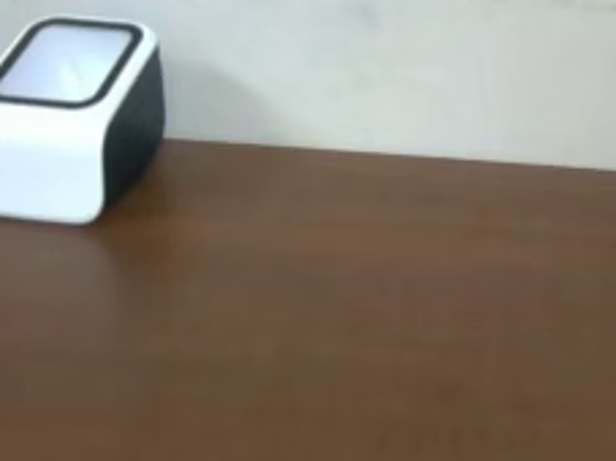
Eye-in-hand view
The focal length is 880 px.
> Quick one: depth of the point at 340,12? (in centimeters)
Approx. 59.5 centimeters
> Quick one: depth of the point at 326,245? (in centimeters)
Approx. 51.5 centimeters
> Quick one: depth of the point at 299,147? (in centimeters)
Approx. 64.4 centimeters
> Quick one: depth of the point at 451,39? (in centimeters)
Approx. 58.5 centimeters
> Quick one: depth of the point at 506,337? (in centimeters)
Approx. 42.7 centimeters
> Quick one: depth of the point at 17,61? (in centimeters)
Approx. 57.1 centimeters
